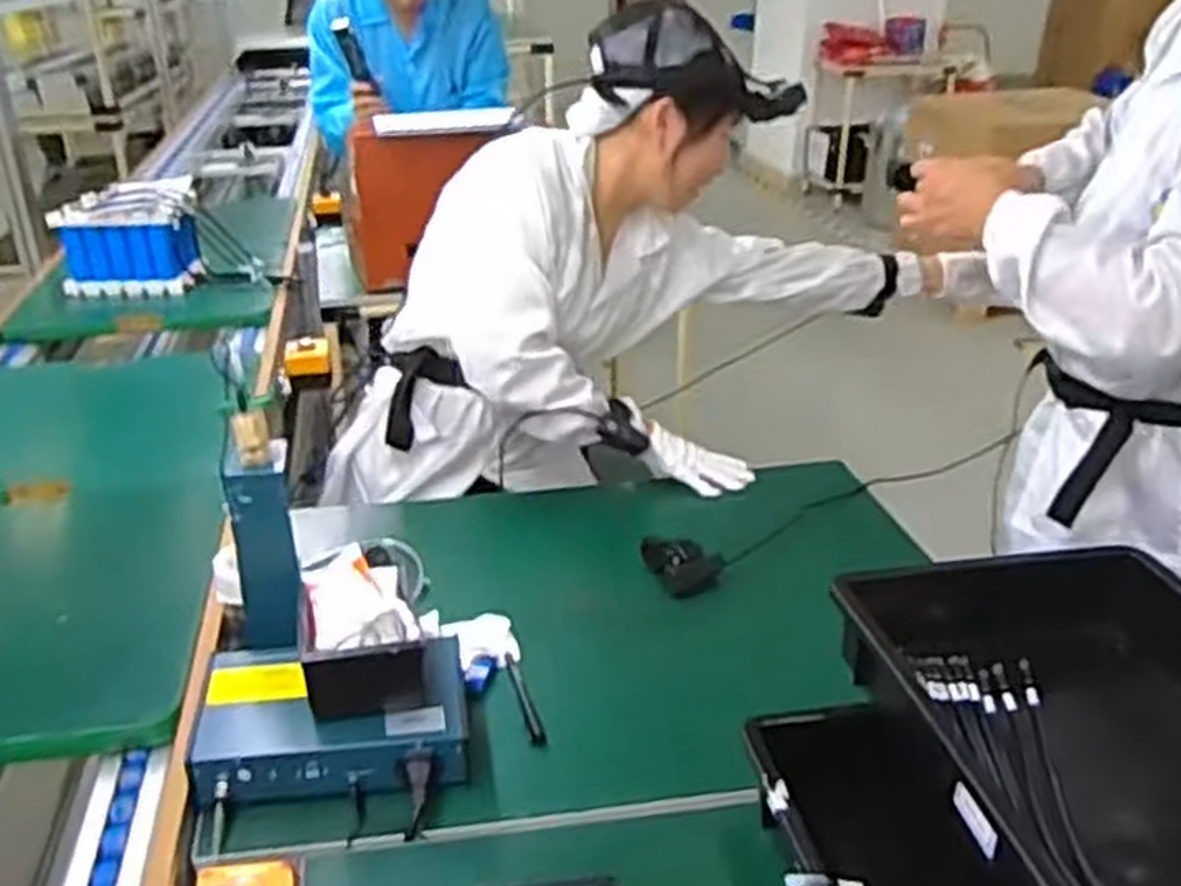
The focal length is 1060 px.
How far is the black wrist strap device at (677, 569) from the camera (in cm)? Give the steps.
Edges: (643, 564), (726, 564)
Physical size ≈ 9.2 cm
Size in pixels = 726 - 643 = 83 px
Distance = focal length * physical size / size in pixels = 1060 * 9.2 / 83 = 117.5 cm
